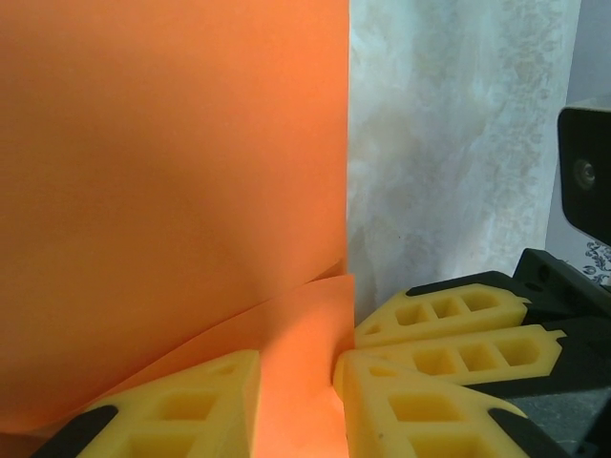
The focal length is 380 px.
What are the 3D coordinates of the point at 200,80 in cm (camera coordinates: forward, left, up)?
(7.4, 1.9, 3.0)

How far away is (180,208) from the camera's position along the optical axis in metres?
0.07

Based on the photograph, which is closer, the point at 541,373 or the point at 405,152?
the point at 541,373

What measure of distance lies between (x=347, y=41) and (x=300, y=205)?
5.0cm

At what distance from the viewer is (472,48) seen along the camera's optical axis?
0.602 feet

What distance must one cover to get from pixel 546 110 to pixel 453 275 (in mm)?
233

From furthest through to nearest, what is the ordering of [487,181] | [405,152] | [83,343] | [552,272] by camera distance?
[487,181]
[405,152]
[552,272]
[83,343]

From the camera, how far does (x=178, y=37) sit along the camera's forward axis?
69 millimetres

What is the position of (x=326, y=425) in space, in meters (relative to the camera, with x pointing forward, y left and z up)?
(0.115, -0.008, -0.059)

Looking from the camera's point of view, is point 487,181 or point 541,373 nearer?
point 541,373

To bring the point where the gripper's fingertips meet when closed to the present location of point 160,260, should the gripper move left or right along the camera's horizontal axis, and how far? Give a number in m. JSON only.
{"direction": "left", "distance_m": 0.028}

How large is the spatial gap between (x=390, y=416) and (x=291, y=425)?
56 millimetres

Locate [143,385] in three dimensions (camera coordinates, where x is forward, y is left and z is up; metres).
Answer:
(0.072, 0.030, -0.030)

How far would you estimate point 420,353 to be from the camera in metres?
0.10

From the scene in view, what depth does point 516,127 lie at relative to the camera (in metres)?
0.27

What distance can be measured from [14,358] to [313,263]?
72 millimetres

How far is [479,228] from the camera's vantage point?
0.24 metres

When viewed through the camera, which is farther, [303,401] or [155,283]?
[303,401]

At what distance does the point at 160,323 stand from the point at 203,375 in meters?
0.01

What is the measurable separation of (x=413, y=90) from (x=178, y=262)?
116 mm

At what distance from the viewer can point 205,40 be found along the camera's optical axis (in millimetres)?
73

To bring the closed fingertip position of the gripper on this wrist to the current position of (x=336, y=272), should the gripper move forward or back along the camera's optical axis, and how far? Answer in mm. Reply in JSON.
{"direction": "forward", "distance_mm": 25}

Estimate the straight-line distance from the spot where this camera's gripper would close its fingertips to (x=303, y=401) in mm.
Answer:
21

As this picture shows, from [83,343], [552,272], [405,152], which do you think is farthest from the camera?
[405,152]

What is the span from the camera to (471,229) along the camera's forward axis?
227mm

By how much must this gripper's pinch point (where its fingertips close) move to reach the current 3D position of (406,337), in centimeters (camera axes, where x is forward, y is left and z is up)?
(1.1, -2.9, 0.5)

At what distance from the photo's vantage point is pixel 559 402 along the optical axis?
0.247 feet
